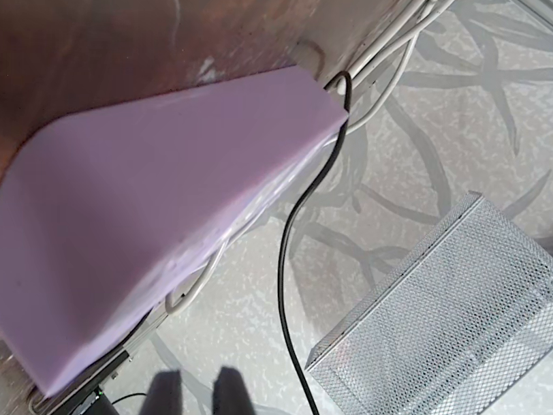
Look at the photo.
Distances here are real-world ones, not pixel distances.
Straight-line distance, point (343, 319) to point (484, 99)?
15.4 inches
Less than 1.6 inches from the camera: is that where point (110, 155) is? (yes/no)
No
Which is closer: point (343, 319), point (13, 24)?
Point (13, 24)
